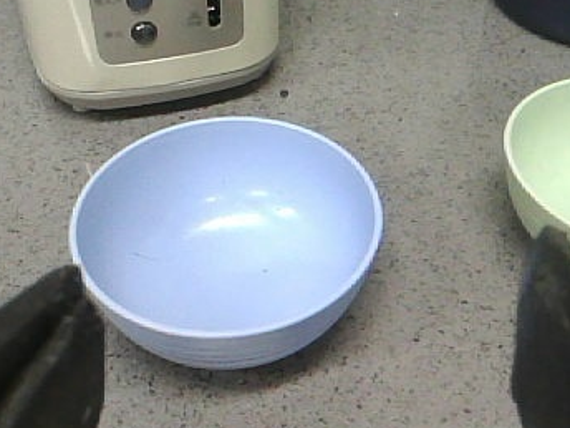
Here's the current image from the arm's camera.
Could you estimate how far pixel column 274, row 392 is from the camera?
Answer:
~357 mm
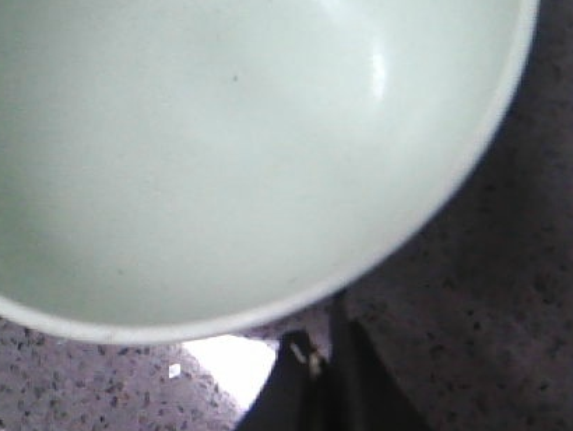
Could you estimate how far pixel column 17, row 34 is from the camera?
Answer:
~165 mm
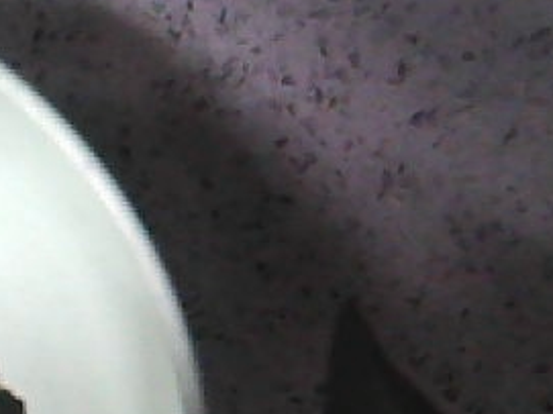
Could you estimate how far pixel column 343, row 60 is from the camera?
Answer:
~178 mm
